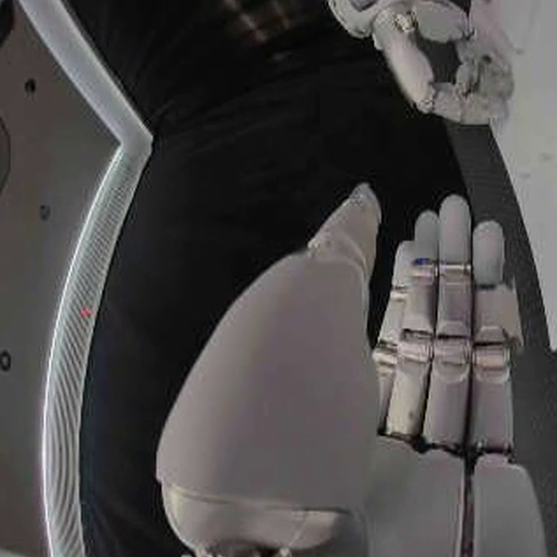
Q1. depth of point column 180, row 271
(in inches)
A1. 40.2

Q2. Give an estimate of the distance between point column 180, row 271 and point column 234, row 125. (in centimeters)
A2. 74.5

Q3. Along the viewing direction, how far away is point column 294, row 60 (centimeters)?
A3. 130.2

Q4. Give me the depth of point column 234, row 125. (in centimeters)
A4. 130.4

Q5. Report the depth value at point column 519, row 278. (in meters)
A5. 0.196

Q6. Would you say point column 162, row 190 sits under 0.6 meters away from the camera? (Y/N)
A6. N

